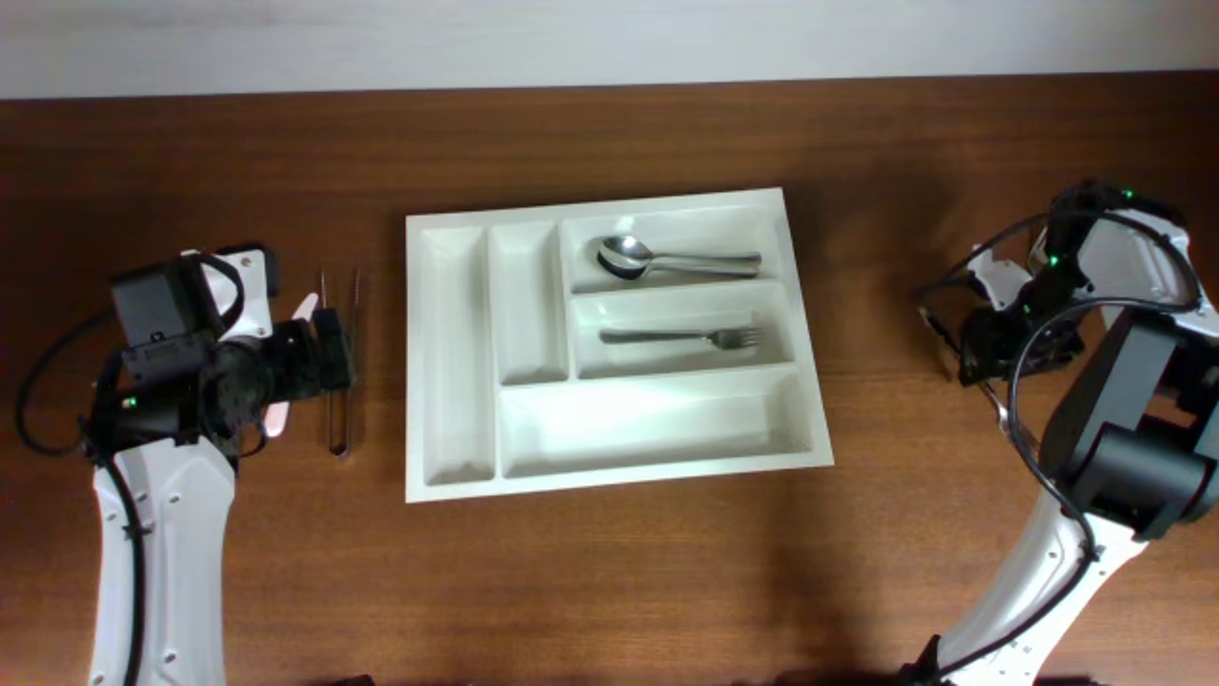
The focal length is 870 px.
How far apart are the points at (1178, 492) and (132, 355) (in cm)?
67.6
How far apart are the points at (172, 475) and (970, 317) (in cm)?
72.6
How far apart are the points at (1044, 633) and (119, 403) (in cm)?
64.2
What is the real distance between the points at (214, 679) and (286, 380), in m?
0.303
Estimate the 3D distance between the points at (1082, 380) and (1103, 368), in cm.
2.8
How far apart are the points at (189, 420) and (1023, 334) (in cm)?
72.6
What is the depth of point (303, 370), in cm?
70.1
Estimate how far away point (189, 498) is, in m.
0.486
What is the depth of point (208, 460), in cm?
50.9
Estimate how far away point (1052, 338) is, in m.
0.826
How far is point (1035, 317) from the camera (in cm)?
81.7
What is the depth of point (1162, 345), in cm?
53.6
